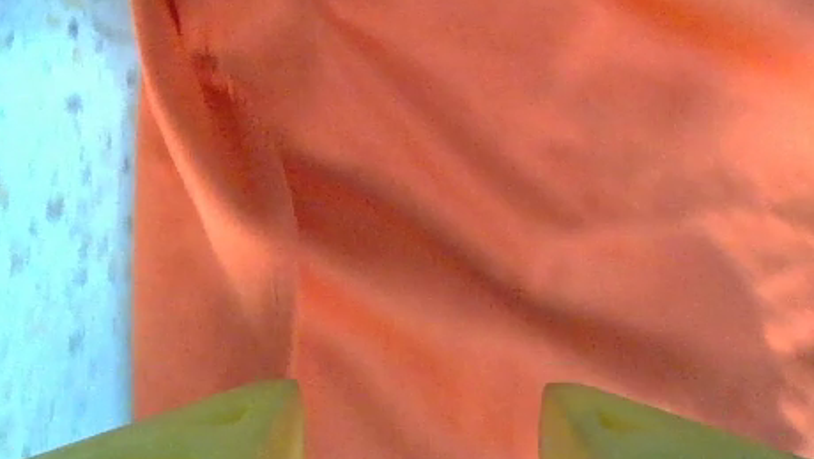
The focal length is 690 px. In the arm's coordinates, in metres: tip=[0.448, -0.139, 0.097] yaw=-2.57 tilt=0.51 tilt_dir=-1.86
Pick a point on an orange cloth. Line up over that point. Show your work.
Orange cloth: pixel (545, 78)
Where the gripper would land: (303, 276)
Gap right in the picture ≈ 0.071 m
Gap up in the picture ≈ 0.044 m
Picture right, in the arm's axes = (cos(yaw), sin(yaw)) = (cos(-2.57), sin(-2.57)) = (-0.841, -0.541)
Picture up, in the arm's axes = (-sin(yaw), cos(yaw)) = (0.541, -0.841)
Move = gap right · picture right + gap up · picture up = 0.071 · (-0.841, -0.541) + 0.044 · (0.541, -0.841) = (-0.036, -0.075) m
Target = tip + move = (0.448, -0.139) + (-0.036, -0.075) = (0.412, -0.214) m
Length of the move = √((-0.036)² + (-0.075)²) = 0.083 m
Lined up before moving (within 0.02 m)? 0.083 ≥ 0.02, so no
